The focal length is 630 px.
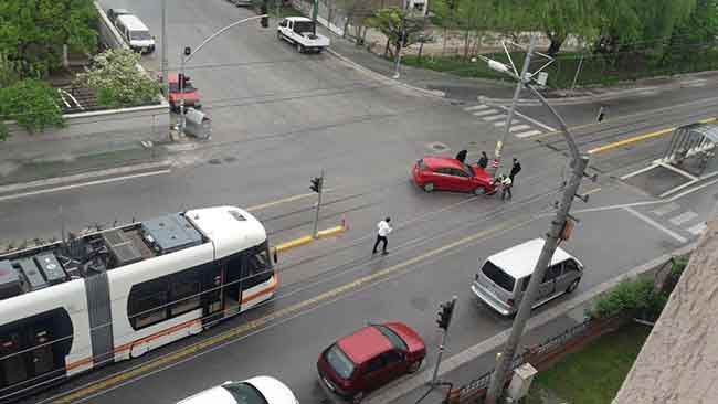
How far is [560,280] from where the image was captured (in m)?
20.9

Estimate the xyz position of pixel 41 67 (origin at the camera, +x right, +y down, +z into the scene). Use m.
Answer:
(-15.11, -6.38, 29.83)

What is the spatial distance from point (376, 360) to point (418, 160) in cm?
1530

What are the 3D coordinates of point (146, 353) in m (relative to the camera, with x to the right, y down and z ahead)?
(-5.58, 3.99, 16.45)

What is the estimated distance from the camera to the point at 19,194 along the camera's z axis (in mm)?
22922

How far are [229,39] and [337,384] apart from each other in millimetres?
34963

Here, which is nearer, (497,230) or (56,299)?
(56,299)

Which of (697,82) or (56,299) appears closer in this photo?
(56,299)

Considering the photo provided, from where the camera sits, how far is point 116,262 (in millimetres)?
14969

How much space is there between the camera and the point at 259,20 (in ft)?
165

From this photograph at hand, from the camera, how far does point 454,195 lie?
89.8 ft

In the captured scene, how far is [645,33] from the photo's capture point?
46188 millimetres

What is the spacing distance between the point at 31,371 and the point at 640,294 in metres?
16.8

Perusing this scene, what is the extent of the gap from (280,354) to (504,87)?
30.5 metres

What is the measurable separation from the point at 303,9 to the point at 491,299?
41.3 metres

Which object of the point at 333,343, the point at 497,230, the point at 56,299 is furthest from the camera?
the point at 497,230

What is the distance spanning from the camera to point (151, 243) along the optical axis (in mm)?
15953

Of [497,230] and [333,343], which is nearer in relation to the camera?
[333,343]

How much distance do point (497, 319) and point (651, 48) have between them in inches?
1414

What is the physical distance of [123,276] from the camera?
14.8 m

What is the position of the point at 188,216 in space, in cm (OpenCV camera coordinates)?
(-472, 41, 1734)

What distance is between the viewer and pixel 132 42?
125 feet

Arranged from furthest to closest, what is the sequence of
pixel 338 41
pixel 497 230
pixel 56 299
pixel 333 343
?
pixel 338 41 > pixel 497 230 > pixel 333 343 > pixel 56 299
